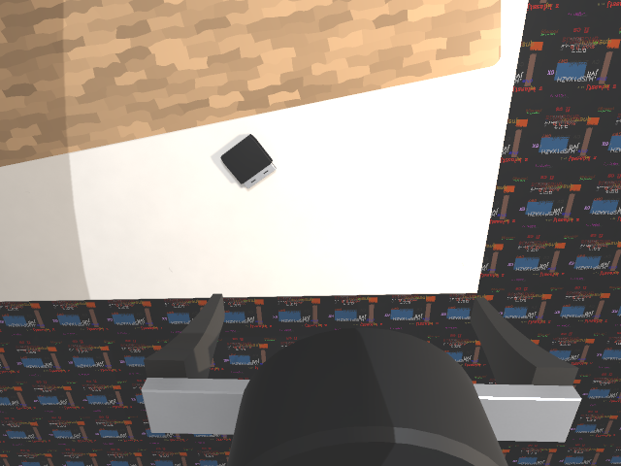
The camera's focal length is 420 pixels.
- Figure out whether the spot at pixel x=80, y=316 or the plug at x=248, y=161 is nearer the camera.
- The plug at x=248, y=161.
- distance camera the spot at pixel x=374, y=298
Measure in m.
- Around 1.598 metres.
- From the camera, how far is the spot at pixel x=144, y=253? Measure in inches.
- Around 17.4 inches.
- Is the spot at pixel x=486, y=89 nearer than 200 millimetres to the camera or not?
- No.
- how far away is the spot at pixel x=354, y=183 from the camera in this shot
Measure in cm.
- Around 40.4 centimetres.
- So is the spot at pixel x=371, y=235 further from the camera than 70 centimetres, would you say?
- No.
